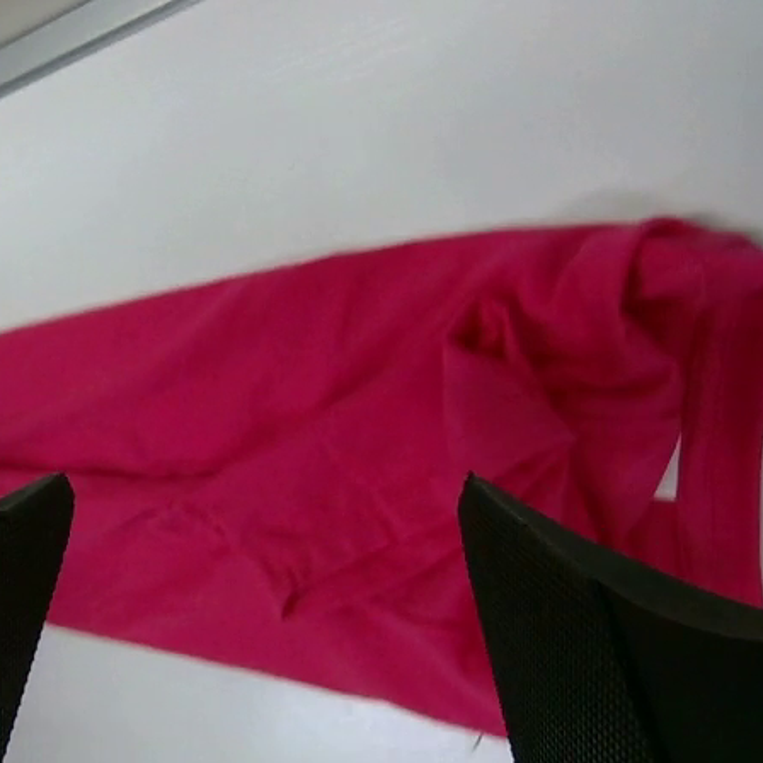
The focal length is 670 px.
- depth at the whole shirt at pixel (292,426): 12.1 inches
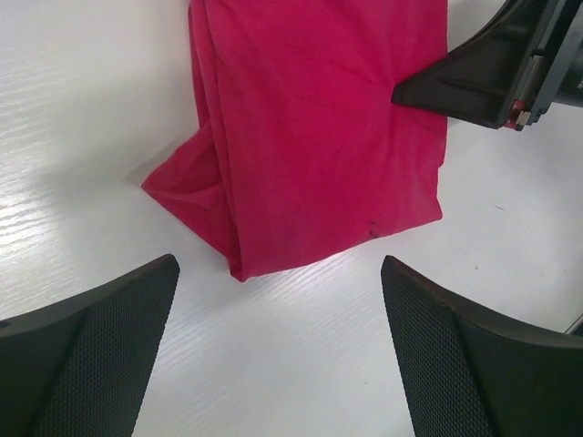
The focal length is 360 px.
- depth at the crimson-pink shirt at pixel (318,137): 9.7 inches
